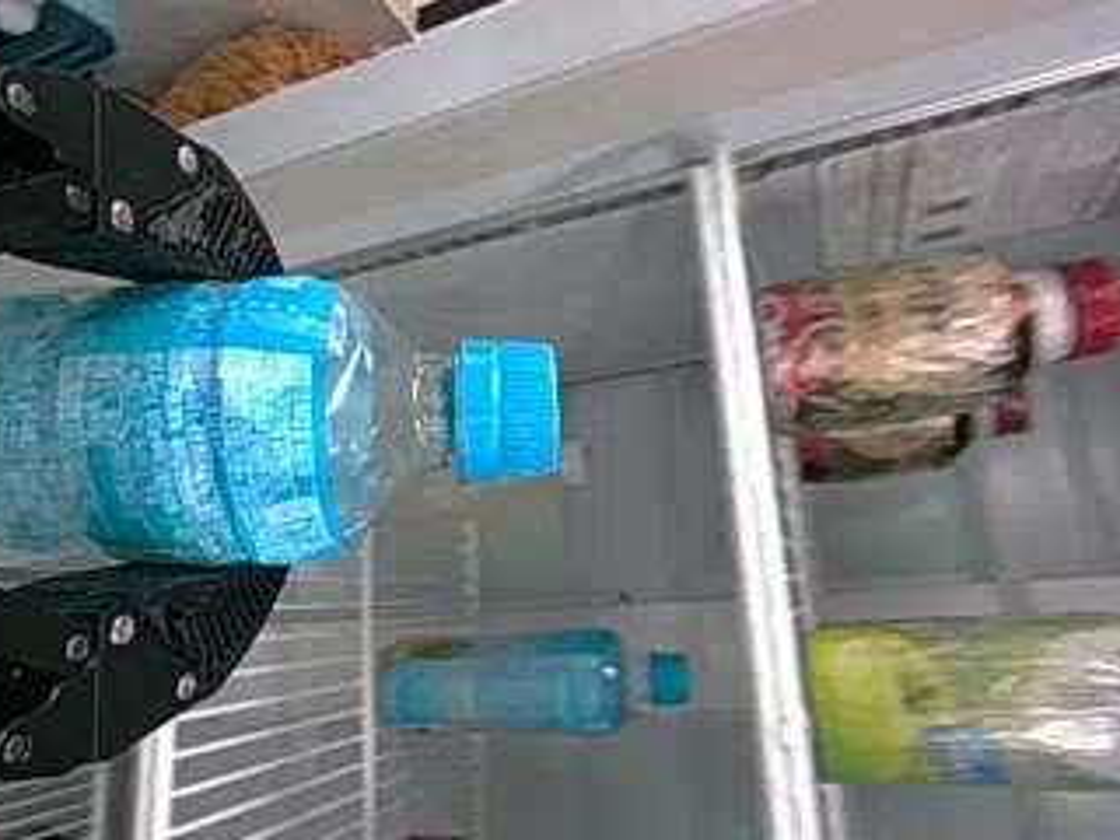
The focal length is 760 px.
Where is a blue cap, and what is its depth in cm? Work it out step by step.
Position in the image: (509, 414)
Opposite edges: (505, 341), (505, 477)
Apparent size = 477 - 341 = 136 px
Actual size: about 3.1 cm
Depth = focal length * actual size / apparent size = 760 * 3.1 / 136 = 17.3 cm
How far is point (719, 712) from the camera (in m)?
0.589
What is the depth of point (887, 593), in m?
0.565
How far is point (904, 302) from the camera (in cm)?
28.4
